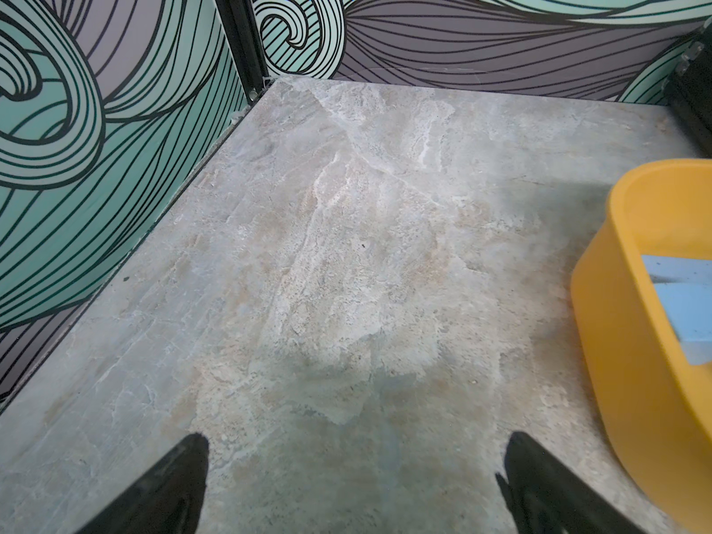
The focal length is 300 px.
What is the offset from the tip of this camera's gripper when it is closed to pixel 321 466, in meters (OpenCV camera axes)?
(-0.017, 0.040, 0.052)

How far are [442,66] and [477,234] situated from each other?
25.5cm

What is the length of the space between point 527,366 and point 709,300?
92 mm

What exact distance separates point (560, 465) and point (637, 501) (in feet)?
0.33

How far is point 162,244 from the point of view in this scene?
235 mm

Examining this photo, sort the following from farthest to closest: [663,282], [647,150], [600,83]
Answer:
1. [600,83]
2. [647,150]
3. [663,282]

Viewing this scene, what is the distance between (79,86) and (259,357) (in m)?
0.25

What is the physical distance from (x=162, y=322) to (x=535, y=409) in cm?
22.7

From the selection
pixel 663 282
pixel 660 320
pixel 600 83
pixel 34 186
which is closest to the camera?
pixel 660 320

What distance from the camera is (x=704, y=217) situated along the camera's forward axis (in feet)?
0.56

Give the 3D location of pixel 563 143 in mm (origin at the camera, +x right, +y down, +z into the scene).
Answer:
(192, -107, 279)

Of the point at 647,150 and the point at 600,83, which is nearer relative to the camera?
the point at 647,150

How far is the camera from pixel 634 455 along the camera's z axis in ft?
0.40

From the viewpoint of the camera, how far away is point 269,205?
254 mm

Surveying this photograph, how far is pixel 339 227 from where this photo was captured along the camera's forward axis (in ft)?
0.77

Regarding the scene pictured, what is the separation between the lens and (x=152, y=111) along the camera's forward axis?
30.2 cm

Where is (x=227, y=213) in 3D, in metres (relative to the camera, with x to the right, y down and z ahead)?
(-0.108, -0.042, 0.252)

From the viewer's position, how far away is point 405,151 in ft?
0.94

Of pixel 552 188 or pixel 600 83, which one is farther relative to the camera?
pixel 600 83

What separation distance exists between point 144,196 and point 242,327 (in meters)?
0.21

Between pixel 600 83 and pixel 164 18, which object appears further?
pixel 600 83

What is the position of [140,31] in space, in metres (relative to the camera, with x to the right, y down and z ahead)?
(-0.199, -0.204, 0.279)

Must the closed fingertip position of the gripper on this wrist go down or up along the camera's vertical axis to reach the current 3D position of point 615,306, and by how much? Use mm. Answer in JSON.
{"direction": "up", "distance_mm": 35}

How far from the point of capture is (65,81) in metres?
0.23

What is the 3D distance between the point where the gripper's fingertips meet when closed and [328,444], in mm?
67

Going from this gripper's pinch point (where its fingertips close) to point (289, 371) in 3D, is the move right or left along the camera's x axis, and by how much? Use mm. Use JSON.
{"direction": "left", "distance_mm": 38}

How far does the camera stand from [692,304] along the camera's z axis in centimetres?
14.9
